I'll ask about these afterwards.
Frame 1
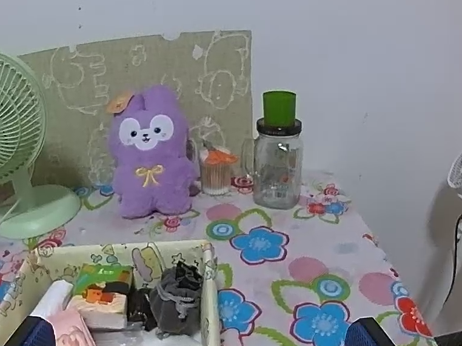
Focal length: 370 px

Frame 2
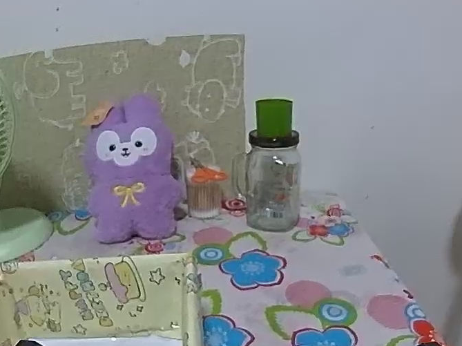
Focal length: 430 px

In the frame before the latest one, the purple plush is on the left.
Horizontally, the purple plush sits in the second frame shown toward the left.
